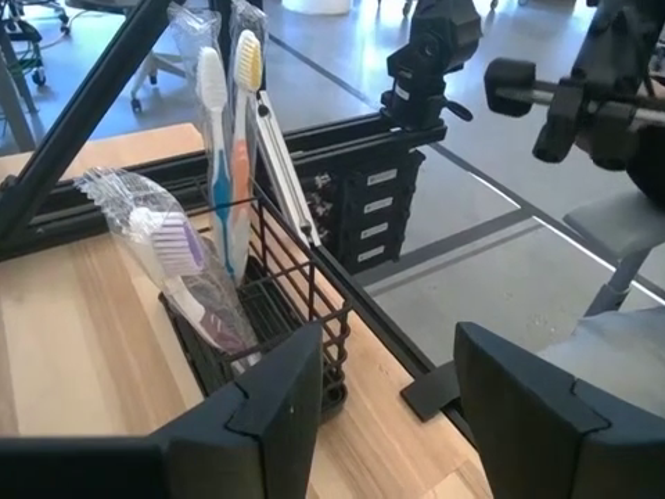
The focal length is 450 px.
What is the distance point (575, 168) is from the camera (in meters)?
2.364

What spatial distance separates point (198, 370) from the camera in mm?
305

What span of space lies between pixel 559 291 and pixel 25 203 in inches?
65.49

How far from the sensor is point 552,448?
0.207 feet

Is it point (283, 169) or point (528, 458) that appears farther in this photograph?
point (283, 169)

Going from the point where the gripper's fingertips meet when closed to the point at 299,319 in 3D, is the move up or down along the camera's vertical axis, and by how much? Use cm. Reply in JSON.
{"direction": "down", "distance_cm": 3.3}

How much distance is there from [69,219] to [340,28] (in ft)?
13.214

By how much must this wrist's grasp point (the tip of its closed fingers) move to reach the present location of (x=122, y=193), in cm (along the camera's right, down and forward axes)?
(-7.1, -3.5, 1.3)

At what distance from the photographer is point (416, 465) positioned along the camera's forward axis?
0.268 meters

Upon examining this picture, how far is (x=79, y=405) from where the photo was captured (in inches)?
11.36

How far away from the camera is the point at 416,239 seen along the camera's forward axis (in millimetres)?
1810

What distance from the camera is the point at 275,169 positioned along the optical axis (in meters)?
0.413

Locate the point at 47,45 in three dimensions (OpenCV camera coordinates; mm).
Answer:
(-1991, -1431, 3214)

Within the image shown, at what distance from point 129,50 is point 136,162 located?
0.192 metres

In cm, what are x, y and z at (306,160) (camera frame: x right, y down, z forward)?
(-2.8, -9.8, 49.7)

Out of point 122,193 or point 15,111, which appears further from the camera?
point 15,111

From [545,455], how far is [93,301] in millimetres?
364

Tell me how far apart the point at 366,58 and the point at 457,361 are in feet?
11.714

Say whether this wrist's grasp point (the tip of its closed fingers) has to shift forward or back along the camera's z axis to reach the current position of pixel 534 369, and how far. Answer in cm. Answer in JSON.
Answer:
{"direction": "back", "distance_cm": 3.2}

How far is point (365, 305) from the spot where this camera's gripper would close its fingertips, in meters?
0.258

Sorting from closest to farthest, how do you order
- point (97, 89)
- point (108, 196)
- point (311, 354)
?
point (311, 354), point (108, 196), point (97, 89)

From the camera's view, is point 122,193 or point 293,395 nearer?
point 293,395

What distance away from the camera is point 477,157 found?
2.386m

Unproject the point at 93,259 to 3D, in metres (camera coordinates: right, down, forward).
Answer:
(-0.205, 0.009, 0.392)

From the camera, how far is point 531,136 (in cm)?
262.2

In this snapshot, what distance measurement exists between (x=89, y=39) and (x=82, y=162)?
355.8cm

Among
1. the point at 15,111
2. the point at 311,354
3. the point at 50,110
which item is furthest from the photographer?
the point at 50,110
